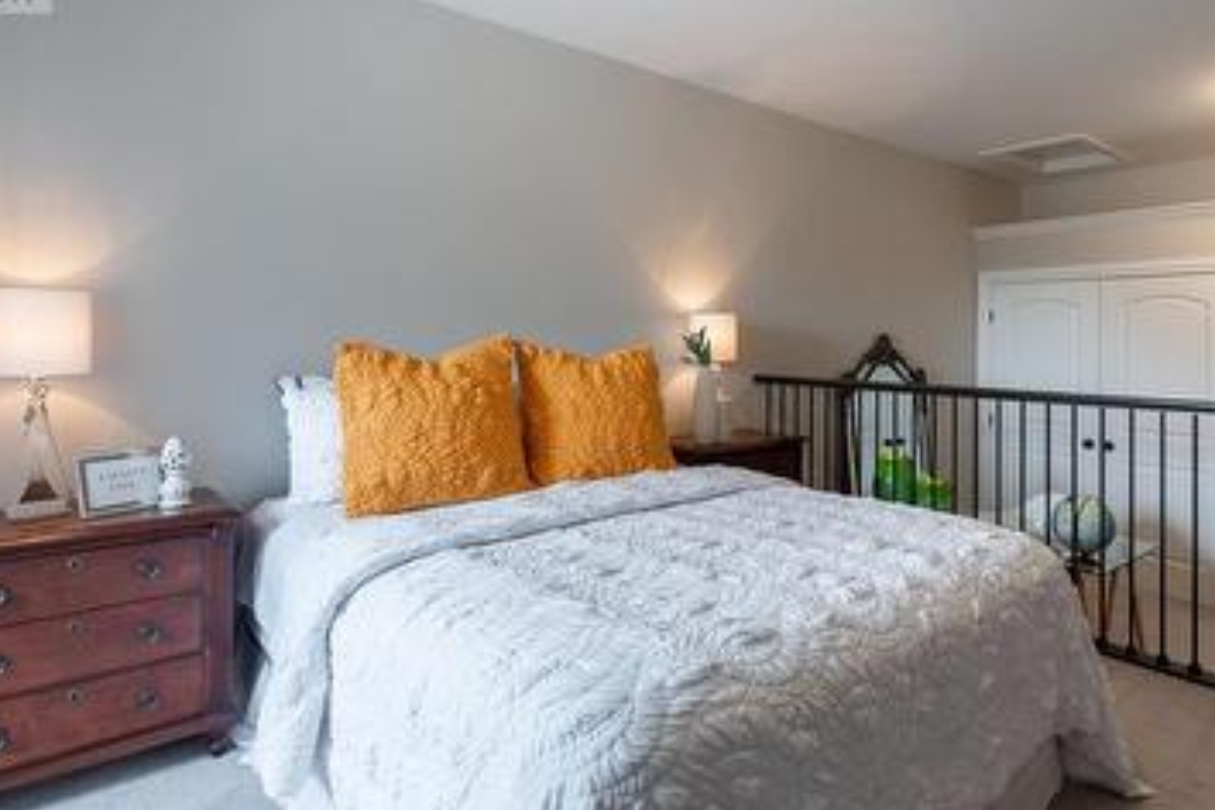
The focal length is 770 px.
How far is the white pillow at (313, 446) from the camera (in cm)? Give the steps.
Edge pixels: (305, 375), (318, 502)
Physical size ≈ 38.2 cm
Apparent size = √((318 - 305)² + (502 - 375)²) = 128 px
Distance from the camera = focal length × physical size / apparent size = 770 × 38.2 / 128 = 229.8 cm
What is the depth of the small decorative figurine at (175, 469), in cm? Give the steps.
Edge pixels: (175, 436), (175, 510)
Physical size ≈ 20.1 cm
Apparent size = 510 - 436 = 74 px
Distance from the camera = focal length × physical size / apparent size = 770 × 20.1 / 74 = 209.1 cm
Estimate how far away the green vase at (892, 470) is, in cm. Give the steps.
Edge pixels: (895, 438), (895, 502)
Physical size ≈ 33.1 cm
Apparent size = 502 - 438 = 64 px
Distance from the camera = focal length × physical size / apparent size = 770 × 33.1 / 64 = 398.2 cm
